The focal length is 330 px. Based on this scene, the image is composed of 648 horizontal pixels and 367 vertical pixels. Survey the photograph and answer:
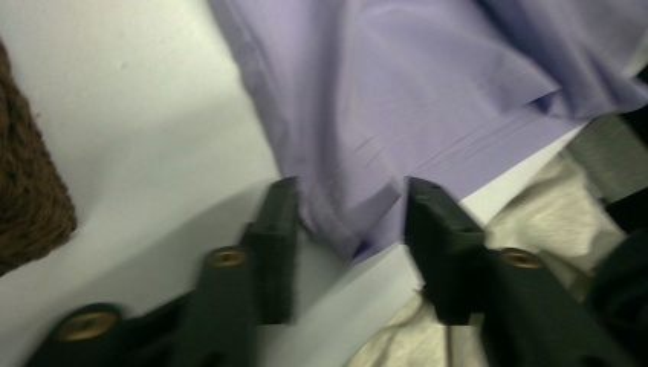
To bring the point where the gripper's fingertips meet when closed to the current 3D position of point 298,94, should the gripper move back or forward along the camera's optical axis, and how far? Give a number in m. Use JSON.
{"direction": "forward", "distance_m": 0.026}

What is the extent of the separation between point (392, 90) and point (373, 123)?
23mm

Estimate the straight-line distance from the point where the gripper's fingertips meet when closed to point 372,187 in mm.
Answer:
13

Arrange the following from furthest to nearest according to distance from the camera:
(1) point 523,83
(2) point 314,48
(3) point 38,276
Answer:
(1) point 523,83 > (2) point 314,48 > (3) point 38,276

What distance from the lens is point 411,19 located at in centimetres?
18.1

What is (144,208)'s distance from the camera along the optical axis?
4.10 inches

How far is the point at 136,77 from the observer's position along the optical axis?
118mm

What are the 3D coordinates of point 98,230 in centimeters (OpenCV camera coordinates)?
(-6.7, 1.4, 9.8)

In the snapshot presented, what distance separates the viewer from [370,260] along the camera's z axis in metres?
0.124

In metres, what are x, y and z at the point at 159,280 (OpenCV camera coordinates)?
(-0.049, 0.029, 0.099)

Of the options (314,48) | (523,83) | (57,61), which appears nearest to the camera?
(57,61)

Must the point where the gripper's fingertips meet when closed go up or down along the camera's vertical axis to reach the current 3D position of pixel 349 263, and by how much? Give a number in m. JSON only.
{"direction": "down", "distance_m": 0.022}

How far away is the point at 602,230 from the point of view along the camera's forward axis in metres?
0.271

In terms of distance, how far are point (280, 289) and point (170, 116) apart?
79 mm

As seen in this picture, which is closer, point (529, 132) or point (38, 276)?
point (38, 276)

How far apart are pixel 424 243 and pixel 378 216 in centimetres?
3.7

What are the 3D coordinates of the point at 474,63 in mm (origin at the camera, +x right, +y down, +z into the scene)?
(84, -68, 185)

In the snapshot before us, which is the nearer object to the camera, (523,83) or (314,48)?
(314,48)

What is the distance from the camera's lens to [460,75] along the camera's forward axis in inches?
7.03

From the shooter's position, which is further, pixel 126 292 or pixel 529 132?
pixel 529 132

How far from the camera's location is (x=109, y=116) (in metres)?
0.110

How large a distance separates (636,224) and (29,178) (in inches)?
22.39

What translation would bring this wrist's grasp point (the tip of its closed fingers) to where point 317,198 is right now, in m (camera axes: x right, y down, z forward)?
(-0.012, -0.002, 0.011)

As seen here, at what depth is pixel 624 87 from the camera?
0.179 m

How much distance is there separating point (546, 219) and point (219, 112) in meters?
0.260

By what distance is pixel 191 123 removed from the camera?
119 millimetres
